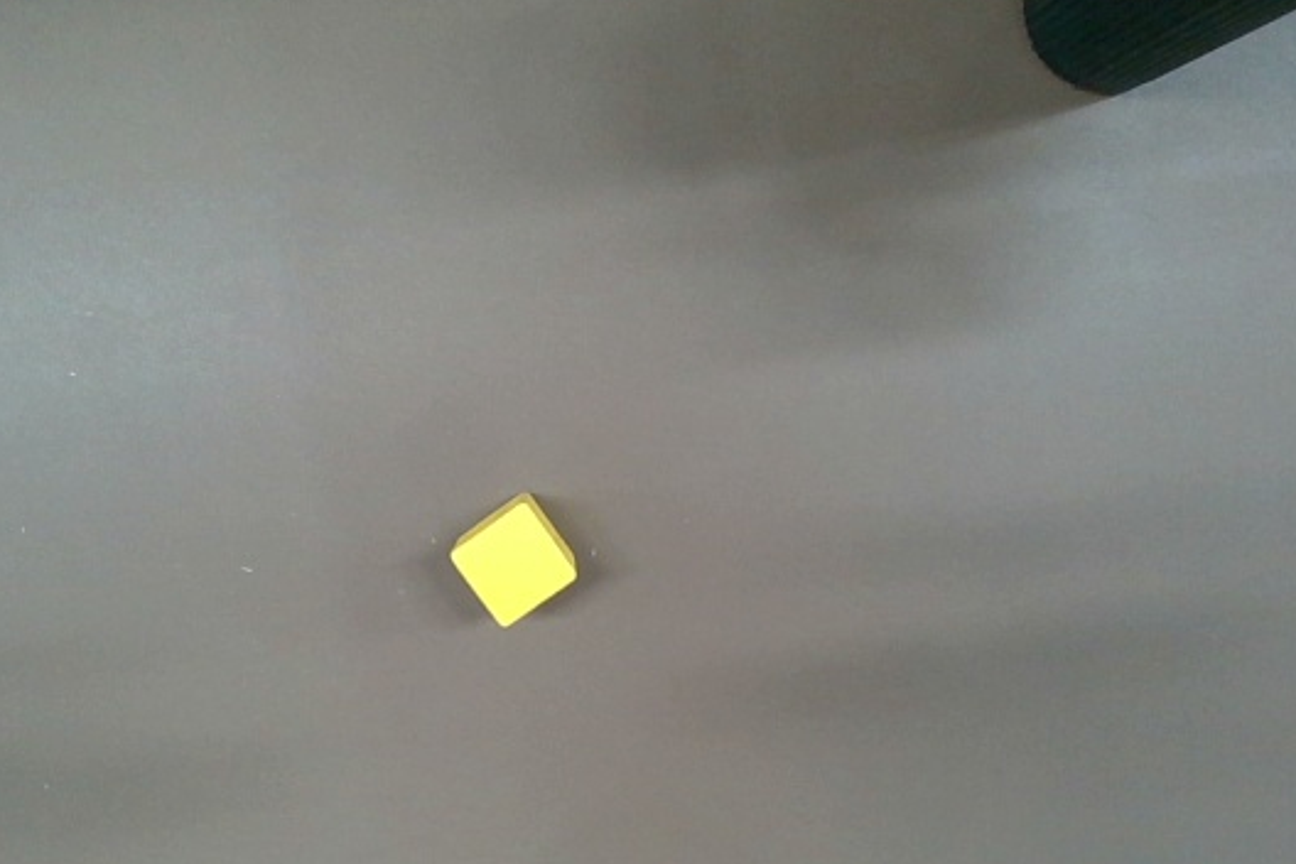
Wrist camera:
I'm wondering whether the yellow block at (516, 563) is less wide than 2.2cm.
no
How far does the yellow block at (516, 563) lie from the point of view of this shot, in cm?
49.0cm
